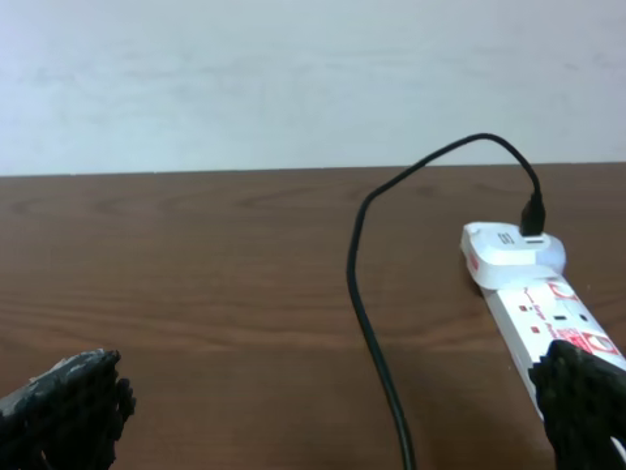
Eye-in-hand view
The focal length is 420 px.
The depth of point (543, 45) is 51 cm.
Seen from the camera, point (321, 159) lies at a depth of 61 cm.
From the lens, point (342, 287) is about 38 cm away.
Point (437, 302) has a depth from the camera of 35 cm.
